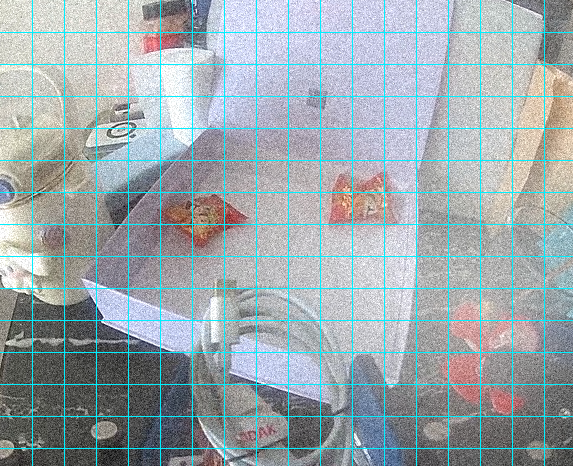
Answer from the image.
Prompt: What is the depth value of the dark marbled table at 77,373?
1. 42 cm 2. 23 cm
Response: 2.

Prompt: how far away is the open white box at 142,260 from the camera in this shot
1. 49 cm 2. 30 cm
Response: 2.

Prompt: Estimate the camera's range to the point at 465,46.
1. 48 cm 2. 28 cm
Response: 2.

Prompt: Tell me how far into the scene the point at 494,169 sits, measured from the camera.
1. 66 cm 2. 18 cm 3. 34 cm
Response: 3.

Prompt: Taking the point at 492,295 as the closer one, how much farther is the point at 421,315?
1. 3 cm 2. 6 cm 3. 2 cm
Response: 2.

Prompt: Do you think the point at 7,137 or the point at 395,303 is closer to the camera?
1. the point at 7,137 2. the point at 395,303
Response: 1.

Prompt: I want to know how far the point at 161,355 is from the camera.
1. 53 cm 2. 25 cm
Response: 2.

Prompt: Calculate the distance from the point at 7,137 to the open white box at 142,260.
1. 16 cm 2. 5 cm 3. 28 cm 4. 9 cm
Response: 1.

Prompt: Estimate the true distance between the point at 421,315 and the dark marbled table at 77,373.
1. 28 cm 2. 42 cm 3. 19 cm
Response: 1.

